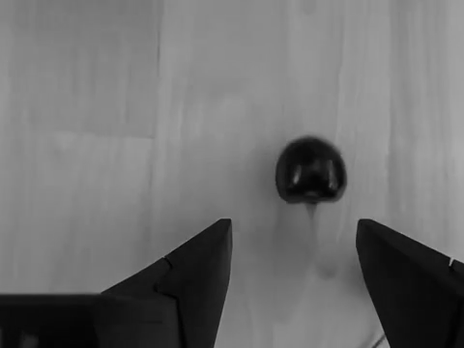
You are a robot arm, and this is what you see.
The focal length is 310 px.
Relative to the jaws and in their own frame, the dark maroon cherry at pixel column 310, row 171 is 8 millimetres to the right, 20 millimetres up and 6 millimetres forward.
